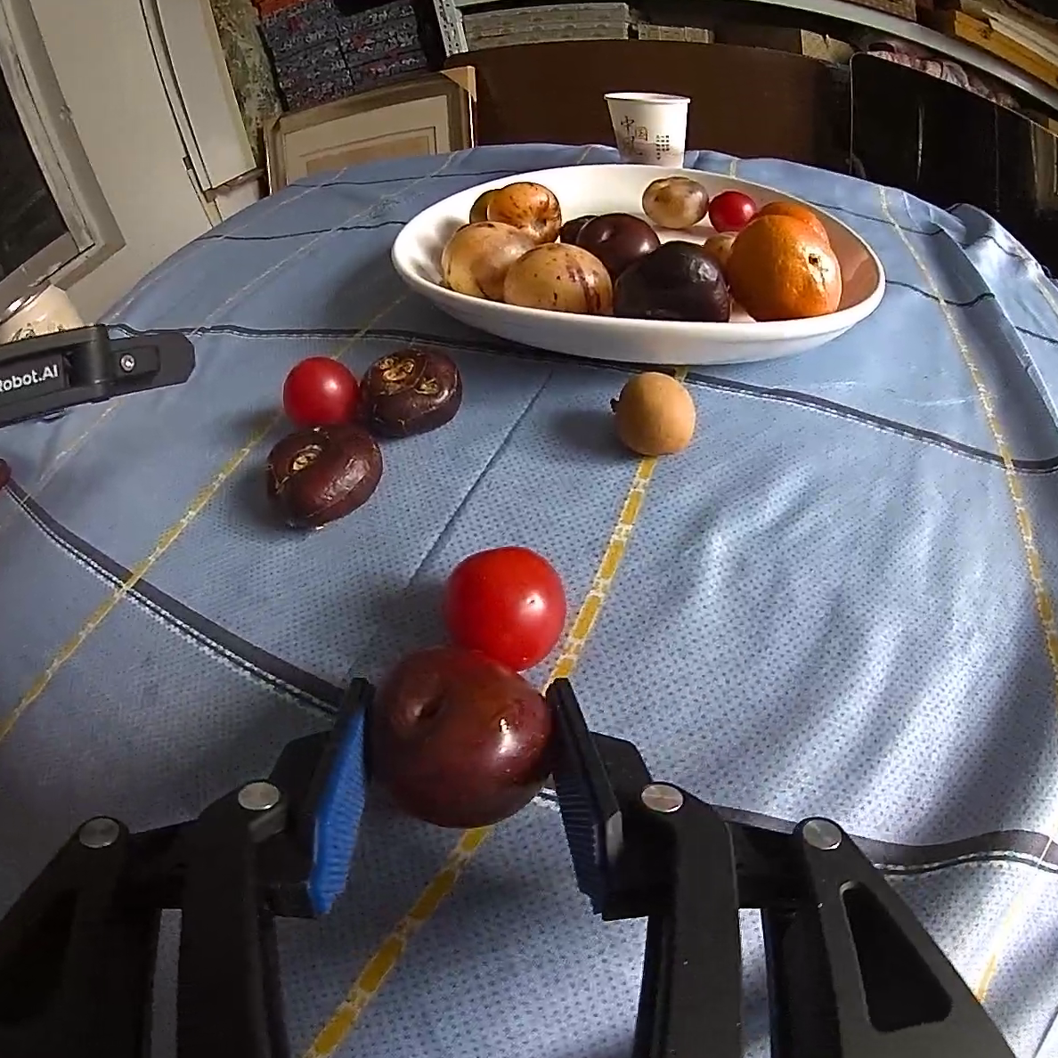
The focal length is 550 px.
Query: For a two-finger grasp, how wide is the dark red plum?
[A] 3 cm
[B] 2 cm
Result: A
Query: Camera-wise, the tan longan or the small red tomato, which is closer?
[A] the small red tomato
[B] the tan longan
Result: B
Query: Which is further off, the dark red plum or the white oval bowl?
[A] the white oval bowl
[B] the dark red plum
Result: A
